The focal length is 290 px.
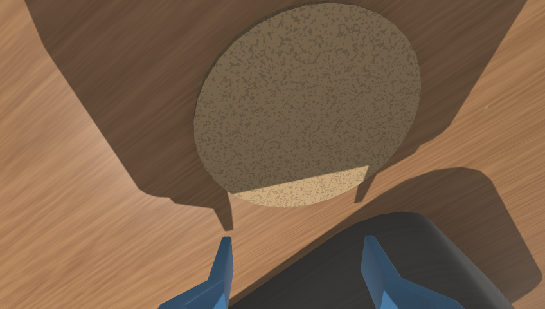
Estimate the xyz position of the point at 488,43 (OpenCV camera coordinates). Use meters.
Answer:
(0.089, -0.046, 0.120)

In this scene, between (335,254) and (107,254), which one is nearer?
(107,254)

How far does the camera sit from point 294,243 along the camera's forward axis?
0.596 feet

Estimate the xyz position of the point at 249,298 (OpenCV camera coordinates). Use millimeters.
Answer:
(-16, 102, 207)

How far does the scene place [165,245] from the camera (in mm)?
157

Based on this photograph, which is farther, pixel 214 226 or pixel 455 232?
pixel 455 232

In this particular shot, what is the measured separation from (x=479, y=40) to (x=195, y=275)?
190 mm

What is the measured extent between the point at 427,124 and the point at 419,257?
73 mm

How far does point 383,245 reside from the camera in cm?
16.7

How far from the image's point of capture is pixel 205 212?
0.147m

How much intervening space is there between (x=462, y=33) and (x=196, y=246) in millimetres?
160

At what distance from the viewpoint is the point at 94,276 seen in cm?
16.1

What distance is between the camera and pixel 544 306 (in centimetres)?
41.0

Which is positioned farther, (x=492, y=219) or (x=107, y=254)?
(x=492, y=219)

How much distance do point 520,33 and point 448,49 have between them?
1.26 inches

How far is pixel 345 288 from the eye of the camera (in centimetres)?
16.3

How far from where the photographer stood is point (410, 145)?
0.486 ft
